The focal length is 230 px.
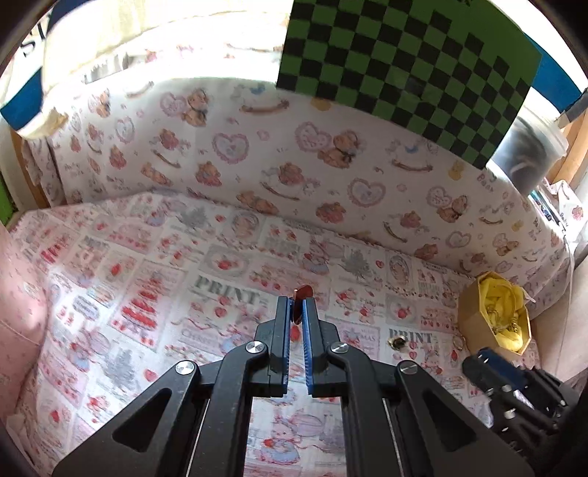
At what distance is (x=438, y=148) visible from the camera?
14.7 centimetres

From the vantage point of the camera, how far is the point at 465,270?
0.250m

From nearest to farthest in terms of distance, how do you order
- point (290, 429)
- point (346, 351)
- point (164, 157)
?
point (346, 351) → point (290, 429) → point (164, 157)

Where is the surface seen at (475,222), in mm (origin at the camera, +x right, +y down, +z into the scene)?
(205, -25, 191)

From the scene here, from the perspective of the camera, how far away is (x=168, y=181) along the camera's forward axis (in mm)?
226

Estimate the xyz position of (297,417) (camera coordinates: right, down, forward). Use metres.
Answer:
(0.004, 0.121, 0.125)

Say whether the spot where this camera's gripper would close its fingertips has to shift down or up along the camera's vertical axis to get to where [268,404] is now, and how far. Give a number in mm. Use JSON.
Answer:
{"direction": "down", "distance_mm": 76}

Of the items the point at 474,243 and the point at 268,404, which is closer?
the point at 268,404

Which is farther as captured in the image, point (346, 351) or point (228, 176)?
point (228, 176)

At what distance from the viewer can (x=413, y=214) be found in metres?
0.206

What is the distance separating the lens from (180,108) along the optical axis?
6.25 inches

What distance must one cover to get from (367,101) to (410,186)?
0.318 ft

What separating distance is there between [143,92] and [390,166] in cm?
24.1

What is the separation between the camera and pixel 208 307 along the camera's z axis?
0.536ft

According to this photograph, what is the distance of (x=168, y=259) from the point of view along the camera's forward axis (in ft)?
0.599

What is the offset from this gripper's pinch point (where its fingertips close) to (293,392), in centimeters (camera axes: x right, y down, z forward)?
(0.1, 7.1, 0.6)

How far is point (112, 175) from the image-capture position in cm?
21.8

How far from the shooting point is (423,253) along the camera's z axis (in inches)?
9.66

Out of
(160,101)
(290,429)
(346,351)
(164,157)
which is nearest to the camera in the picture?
(346,351)

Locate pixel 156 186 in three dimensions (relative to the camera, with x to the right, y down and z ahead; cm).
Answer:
(-16.7, -7.2, 23.5)

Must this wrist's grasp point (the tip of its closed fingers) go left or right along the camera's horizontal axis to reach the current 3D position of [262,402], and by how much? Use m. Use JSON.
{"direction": "left", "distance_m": 0.021}

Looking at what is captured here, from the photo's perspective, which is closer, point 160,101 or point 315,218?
point 160,101

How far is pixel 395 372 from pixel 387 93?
151mm

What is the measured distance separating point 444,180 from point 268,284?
7.31 inches

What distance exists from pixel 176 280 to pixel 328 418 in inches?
6.43

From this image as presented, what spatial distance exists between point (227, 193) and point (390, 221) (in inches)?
6.88

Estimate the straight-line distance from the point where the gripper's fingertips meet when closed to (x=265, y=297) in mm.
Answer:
54
